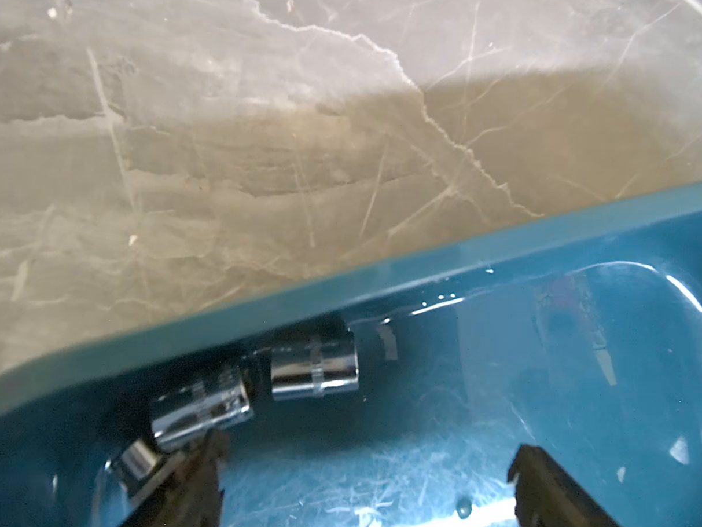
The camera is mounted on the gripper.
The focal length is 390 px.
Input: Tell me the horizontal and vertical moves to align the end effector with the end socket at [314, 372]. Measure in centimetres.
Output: 1.4 centimetres left / 0.7 centimetres up
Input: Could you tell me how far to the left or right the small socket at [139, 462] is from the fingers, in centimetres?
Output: 6.0 centimetres left
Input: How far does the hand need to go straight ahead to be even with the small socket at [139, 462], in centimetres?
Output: 0.6 centimetres
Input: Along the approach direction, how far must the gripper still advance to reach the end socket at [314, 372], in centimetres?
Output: 2.3 centimetres
